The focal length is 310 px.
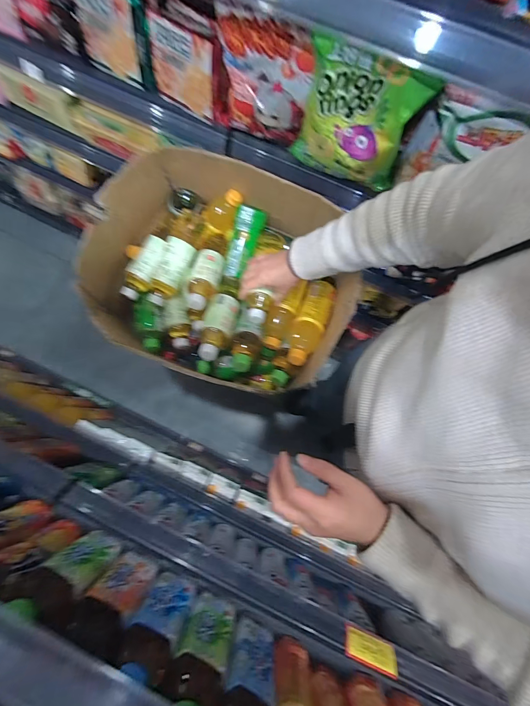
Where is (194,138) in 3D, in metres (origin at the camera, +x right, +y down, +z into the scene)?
(-0.139, -0.421, 0.603)

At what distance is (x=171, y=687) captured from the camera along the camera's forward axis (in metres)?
0.321

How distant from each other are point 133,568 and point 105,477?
31.5cm

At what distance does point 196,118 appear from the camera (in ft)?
1.907

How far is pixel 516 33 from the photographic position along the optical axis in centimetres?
30.2

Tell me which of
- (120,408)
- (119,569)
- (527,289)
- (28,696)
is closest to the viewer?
(527,289)

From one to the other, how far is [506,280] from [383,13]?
1.089ft

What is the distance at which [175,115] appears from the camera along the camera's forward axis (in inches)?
23.15

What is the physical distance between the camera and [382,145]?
0.436 metres

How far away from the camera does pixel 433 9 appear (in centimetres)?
31.0

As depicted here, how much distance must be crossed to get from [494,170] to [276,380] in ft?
1.400

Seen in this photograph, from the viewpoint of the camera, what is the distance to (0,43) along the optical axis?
62.0cm

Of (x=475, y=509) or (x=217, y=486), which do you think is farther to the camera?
(x=217, y=486)

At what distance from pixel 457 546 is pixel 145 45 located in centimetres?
85.3

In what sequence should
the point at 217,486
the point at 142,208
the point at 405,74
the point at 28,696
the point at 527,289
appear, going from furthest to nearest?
1. the point at 217,486
2. the point at 142,208
3. the point at 405,74
4. the point at 28,696
5. the point at 527,289

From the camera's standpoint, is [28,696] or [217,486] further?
[217,486]

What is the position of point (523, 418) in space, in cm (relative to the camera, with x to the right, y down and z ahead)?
(17.3, 4.4, 20.6)

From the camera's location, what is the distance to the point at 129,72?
22.46 inches

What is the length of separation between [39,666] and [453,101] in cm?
70.8

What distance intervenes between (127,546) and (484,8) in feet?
2.645

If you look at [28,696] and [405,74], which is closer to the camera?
[28,696]

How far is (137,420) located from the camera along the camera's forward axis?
120.1 cm

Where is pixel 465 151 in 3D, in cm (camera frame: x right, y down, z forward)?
(27.0, -27.2, 41.5)
